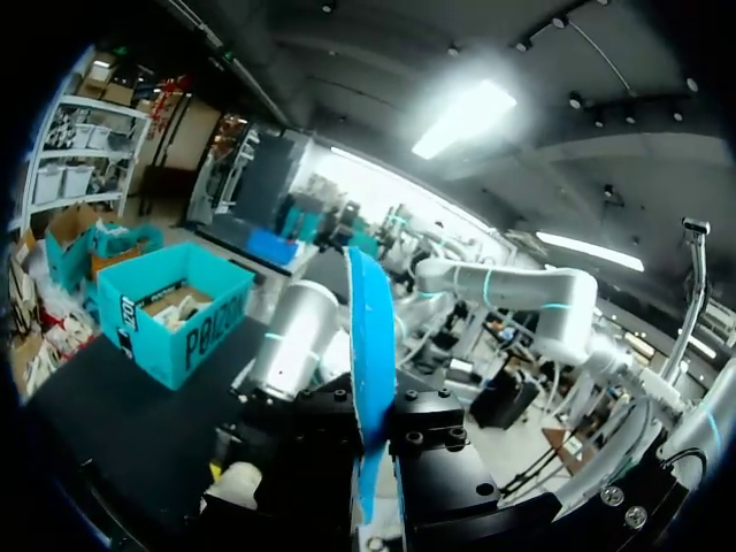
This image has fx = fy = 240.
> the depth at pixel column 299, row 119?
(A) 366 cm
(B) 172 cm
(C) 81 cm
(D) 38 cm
(A)
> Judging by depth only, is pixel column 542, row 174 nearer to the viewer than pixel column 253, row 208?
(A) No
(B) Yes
(A)
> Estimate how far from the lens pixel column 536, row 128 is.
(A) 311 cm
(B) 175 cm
(B)
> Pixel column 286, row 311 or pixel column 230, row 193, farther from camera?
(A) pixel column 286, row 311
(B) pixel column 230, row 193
(B)
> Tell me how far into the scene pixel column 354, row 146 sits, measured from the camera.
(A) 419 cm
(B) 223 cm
(A)
